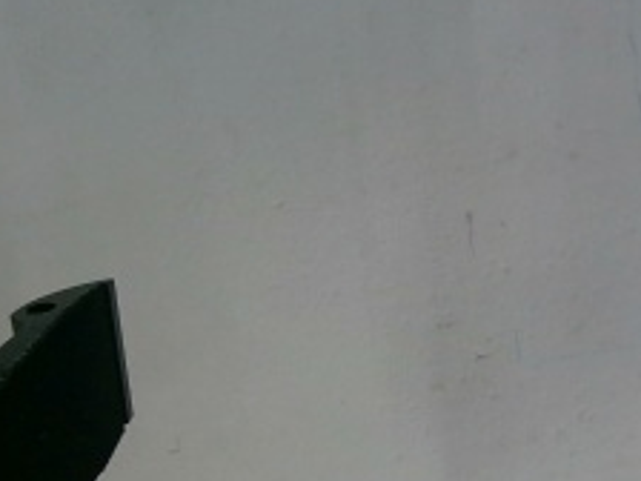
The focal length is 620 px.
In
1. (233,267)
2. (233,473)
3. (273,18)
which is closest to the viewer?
(273,18)

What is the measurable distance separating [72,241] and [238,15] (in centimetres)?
10.8

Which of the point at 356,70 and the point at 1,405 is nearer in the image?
the point at 1,405

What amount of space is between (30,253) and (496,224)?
18.2 centimetres

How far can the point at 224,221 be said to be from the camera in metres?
0.240

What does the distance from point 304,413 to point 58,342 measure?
188 mm

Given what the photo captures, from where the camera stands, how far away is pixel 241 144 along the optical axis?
23.2cm

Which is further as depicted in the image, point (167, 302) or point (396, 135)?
point (167, 302)

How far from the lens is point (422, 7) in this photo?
0.214m

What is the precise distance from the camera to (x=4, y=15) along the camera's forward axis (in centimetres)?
22.7

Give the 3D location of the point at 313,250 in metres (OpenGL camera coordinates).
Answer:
(-0.002, -0.004, -0.240)

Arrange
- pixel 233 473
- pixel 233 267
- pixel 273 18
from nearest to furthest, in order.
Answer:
pixel 273 18 < pixel 233 267 < pixel 233 473

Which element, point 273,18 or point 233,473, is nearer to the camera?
point 273,18

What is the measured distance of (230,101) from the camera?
8.97 inches

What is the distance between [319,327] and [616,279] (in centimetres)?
11.7

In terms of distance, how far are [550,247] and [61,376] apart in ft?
0.633

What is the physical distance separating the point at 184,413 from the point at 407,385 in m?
0.095

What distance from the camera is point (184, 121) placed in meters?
0.231

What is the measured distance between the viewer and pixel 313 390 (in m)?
0.256

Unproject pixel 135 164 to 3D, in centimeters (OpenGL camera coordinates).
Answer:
(-6.9, 2.8, -23.7)

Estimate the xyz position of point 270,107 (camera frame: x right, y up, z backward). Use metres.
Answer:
(-0.018, 0.048, -0.227)

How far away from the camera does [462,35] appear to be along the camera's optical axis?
0.215 m

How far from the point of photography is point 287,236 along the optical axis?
9.42 inches
